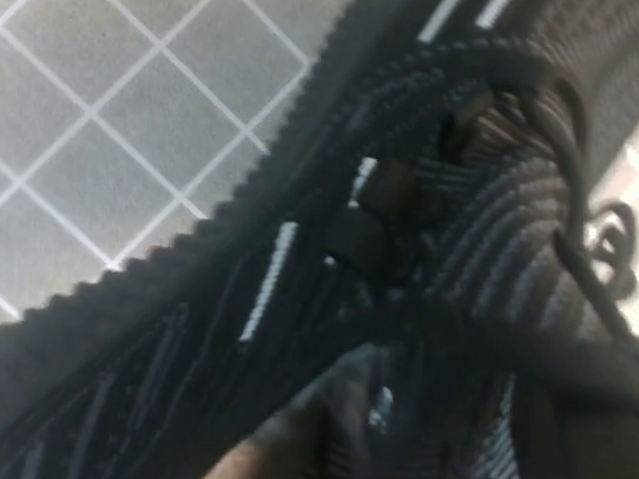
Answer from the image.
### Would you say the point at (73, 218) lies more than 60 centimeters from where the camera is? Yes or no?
No

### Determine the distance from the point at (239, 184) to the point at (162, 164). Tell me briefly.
approx 3.3 centimeters

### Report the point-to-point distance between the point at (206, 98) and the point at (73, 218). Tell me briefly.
Close to 7.2 centimeters.

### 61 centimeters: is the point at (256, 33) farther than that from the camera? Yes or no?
No

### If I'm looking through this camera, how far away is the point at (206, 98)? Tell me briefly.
About 29.1 centimeters from the camera.

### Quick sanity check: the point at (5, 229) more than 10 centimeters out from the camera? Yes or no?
Yes

